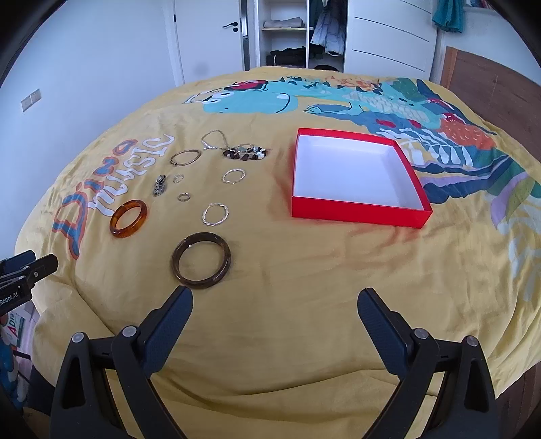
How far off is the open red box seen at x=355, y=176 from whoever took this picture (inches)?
The camera is 13.1 in from the open red box seen at x=355, y=176.

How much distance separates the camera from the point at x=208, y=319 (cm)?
Approximately 19.5 cm.

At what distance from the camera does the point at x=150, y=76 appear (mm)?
Approximately 1414 mm.

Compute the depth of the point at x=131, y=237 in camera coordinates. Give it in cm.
Roughly 25.8 cm.

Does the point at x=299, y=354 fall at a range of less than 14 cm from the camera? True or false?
false

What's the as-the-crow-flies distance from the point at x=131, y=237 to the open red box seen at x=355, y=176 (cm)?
Roughly 37.7 cm.

